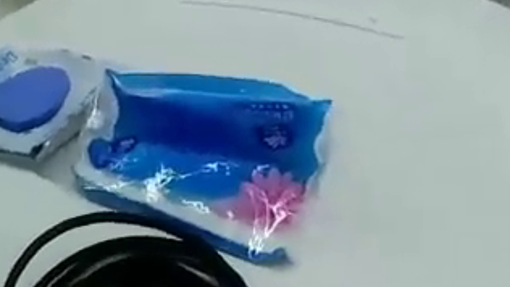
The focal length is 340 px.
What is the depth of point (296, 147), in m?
0.158
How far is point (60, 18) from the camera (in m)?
0.426
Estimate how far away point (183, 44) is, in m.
0.305
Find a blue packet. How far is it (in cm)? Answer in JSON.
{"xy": [210, 147], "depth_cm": 17.3}
